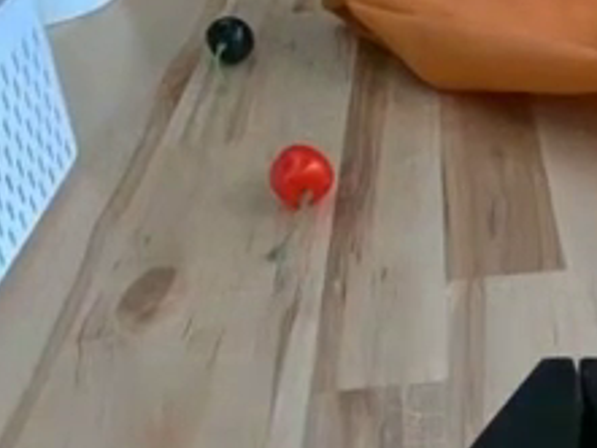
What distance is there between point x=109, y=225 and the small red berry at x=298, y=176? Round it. 8 cm
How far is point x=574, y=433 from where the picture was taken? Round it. 8 cm
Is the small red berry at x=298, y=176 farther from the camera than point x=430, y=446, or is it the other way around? the small red berry at x=298, y=176
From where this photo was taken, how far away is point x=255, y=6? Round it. 57 cm
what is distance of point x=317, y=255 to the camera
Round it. 34 cm
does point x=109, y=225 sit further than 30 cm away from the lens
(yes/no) yes
